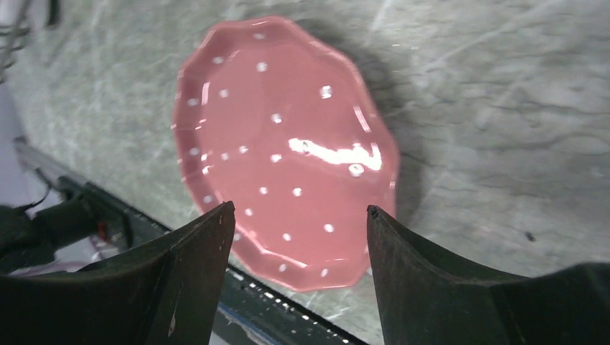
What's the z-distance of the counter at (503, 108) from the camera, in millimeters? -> approx. 148 millimeters
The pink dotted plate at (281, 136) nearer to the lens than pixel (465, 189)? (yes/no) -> no
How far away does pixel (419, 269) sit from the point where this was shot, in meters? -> approx. 0.075 meters
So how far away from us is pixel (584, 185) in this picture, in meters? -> approx. 0.140 meters
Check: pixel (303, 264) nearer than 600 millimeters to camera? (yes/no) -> yes
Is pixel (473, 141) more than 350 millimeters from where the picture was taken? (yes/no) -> no
